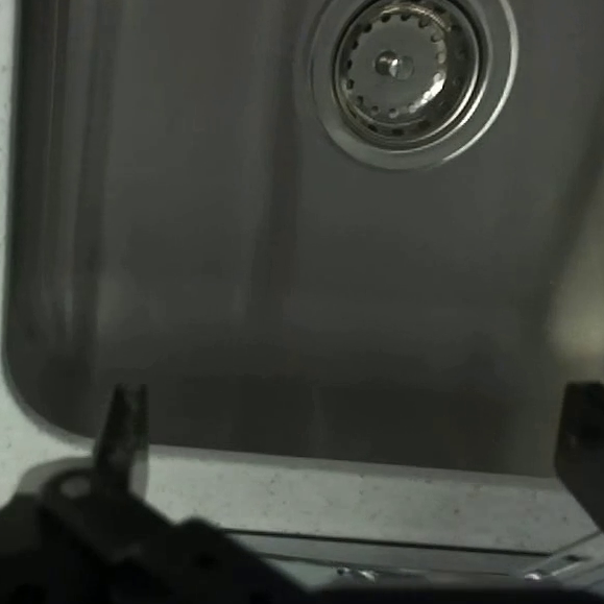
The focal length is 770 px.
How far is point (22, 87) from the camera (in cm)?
27.3
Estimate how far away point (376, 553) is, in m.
0.35
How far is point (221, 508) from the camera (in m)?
0.34
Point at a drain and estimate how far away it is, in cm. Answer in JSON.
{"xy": [410, 51], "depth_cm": 43.1}
